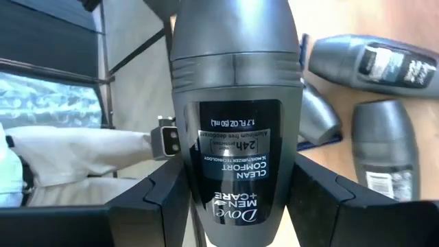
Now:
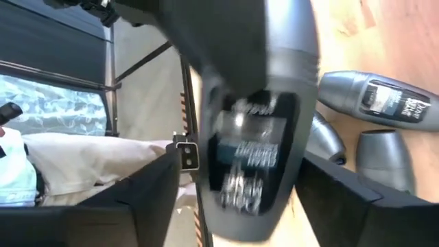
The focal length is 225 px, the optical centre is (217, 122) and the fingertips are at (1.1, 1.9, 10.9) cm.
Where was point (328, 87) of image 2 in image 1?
[322, 55]
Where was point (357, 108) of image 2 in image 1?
[354, 76]
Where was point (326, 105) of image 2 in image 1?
[319, 76]
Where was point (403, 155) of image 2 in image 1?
[405, 125]
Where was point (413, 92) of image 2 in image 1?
[417, 54]
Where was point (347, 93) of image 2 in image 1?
[342, 60]
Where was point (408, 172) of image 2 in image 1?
[411, 144]
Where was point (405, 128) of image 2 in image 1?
[408, 96]
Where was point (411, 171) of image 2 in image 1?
[413, 142]
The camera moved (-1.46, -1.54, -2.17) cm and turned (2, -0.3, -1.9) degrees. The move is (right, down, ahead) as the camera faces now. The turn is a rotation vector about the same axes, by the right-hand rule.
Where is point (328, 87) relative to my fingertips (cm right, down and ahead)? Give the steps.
Same point in image 1: (322, 55)
Lens distortion: small
With the camera's turn undone = (322, 55) rotated by (-2, 0.3, 1.9) degrees = (324, 67)
Shift in y = 67 − 87 = -20 px
Pixels from centre = 67 − 122 = -55 px
Depth = (focal length × move down − pixels from centre × move ahead) / shift = (225 × (-1.54) − (-55) × (-2.17)) / (-20) = (-346.5 − 119.35) / (-20) = -465.85 / (-20) = 23.3 cm
Right of the camera ≈ 11.6 cm
Down from the camera ≈ -3.7 cm
Offset = (right, down, depth) − fingertips = (11.6, -3.7, 23.3) − (1.1, 1.9, 10.9) = (10.5, -5.6, 12.4) cm
Between the fingers? no
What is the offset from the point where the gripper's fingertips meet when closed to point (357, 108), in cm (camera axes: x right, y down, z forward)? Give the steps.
Same point in image 1: (354, 76)
Lens distortion: small
With the camera's turn undone = (354, 76) rotated by (-2, 0.3, 1.9) degrees = (356, 89)
Shift in y = 89 − 108 = -19 px
Pixels from centre = 89 − 122 = -33 px
Depth = (focal length × move down − pixels from centre × move ahead) / shift = (225 × (-1.54) − (-33) × (-2.17)) / (-19) = (-346.5 − 71.61) / (-19) = -418.11 / (-19) = 22.0 cm
Right of the camera ≈ 13.9 cm
Down from the camera ≈ -1.4 cm
Offset = (right, down, depth) − fingertips = (13.9, -1.4, 22.0) − (1.1, 1.9, 10.9) = (12.8, -3.3, 11.1) cm
Between the fingers? no
